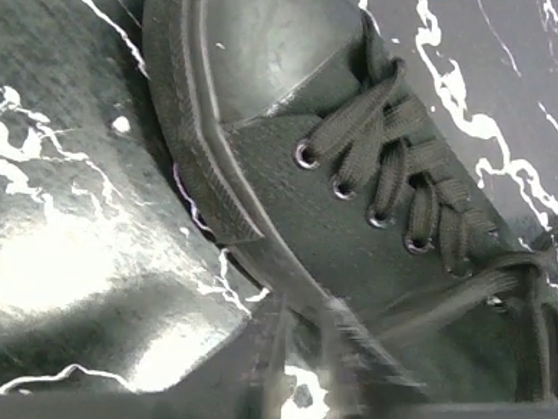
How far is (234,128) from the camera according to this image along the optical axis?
16.7 centimetres

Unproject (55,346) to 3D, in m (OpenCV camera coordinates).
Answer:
(-0.065, 0.040, 0.166)

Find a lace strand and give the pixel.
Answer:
(461, 297)

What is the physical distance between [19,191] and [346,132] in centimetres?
9.7

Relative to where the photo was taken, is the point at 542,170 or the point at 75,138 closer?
the point at 75,138

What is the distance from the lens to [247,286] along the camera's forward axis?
202mm

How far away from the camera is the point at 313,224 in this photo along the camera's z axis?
0.592 feet

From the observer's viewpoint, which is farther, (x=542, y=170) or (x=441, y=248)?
(x=542, y=170)

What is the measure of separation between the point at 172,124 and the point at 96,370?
7.9 cm

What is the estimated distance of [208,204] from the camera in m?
0.184

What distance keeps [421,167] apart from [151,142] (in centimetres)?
8.9

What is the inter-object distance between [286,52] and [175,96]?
0.035 m

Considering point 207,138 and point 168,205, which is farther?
point 168,205

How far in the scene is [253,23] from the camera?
0.166 m

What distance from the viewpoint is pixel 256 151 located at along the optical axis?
16.9 cm

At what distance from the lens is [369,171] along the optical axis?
0.177 meters

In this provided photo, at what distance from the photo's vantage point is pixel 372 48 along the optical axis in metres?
0.182

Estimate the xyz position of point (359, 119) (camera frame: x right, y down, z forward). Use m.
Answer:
(0.025, -0.028, 0.174)
